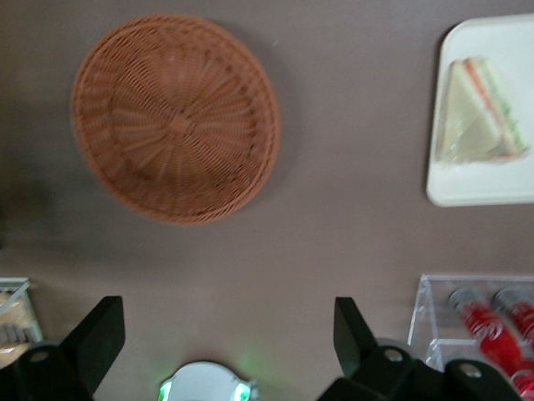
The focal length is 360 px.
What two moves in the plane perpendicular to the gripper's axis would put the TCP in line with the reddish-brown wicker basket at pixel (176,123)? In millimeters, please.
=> Aligning the claw with the reddish-brown wicker basket at pixel (176,123) in the gripper frame takes 107 millimeters to the left and 85 millimeters up.
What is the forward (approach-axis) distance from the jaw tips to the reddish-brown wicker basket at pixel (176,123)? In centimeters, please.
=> The reddish-brown wicker basket at pixel (176,123) is 38.8 centimeters ahead.
